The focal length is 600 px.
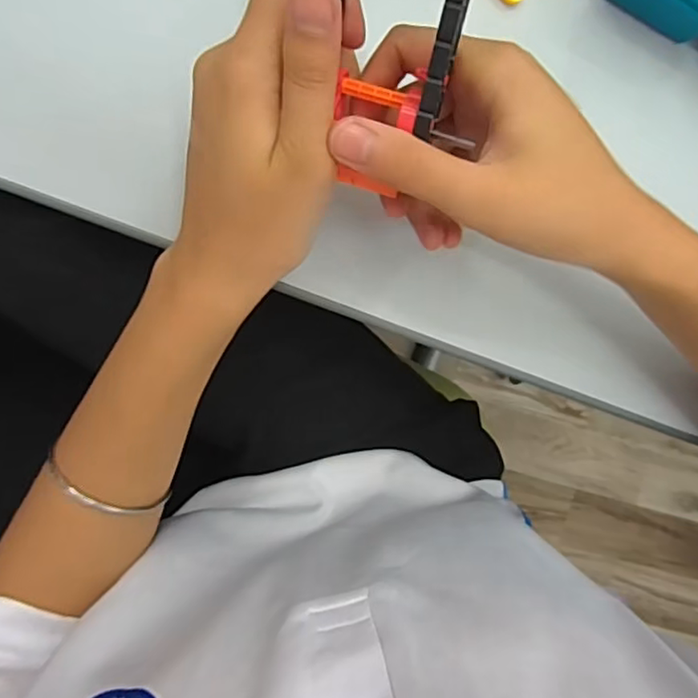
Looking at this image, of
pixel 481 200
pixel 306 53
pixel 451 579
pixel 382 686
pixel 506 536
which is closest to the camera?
pixel 306 53

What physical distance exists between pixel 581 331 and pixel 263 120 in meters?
0.223

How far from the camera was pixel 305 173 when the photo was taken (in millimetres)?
214

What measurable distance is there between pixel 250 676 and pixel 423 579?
8.3cm

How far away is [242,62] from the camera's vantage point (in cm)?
20.3

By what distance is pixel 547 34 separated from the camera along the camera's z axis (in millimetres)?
310

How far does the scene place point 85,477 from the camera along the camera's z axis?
29.8 cm

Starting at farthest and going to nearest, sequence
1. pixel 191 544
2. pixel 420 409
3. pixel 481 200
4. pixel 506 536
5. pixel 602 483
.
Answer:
pixel 602 483 → pixel 420 409 → pixel 191 544 → pixel 506 536 → pixel 481 200

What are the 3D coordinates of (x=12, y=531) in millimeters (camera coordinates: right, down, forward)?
(-169, 90, 324)

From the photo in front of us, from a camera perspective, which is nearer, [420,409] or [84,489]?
[84,489]

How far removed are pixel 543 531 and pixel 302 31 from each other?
105.5 cm

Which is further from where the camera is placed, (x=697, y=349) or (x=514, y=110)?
(x=697, y=349)

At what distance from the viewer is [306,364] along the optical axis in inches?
15.53

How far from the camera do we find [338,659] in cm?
25.6

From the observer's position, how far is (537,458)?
1.040m

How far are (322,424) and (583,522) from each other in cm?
85.5

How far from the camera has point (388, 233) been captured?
1.043 ft

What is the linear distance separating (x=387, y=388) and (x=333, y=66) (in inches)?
11.40

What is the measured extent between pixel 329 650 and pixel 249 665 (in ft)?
0.104

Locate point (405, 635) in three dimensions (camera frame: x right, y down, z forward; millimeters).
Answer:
(23, 112, 254)

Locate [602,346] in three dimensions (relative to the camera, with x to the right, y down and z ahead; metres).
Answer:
(0.147, -0.002, 0.344)

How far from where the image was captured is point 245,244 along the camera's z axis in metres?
0.233

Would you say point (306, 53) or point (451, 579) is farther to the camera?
point (451, 579)
